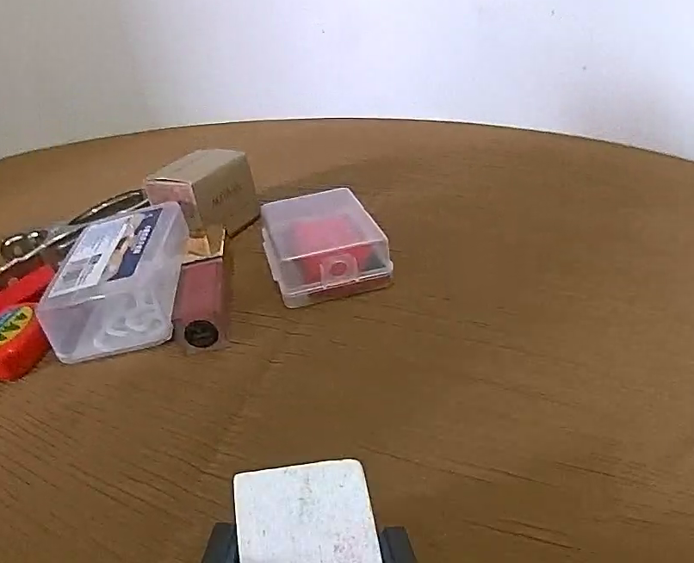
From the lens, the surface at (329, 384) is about 0.190 m away.
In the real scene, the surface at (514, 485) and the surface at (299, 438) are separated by 0.072 m, point to point.
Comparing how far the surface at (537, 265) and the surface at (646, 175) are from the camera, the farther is the surface at (646, 175).
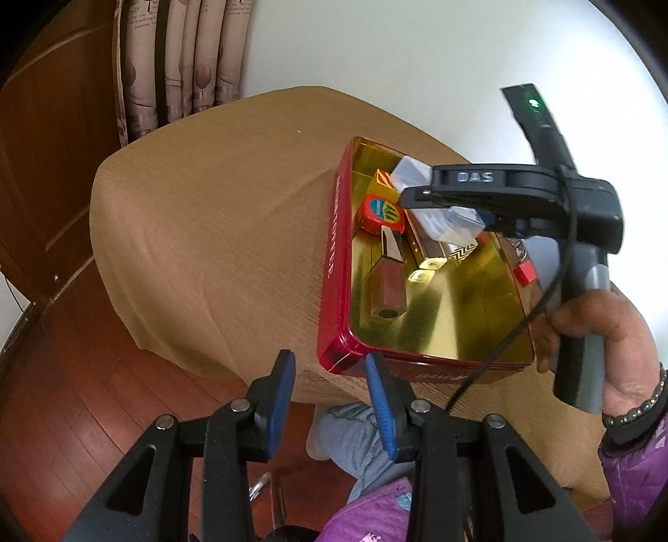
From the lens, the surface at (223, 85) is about 0.576 m away.
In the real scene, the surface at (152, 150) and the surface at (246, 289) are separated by 0.256 m, point to point.
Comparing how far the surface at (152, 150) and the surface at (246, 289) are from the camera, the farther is the surface at (152, 150).
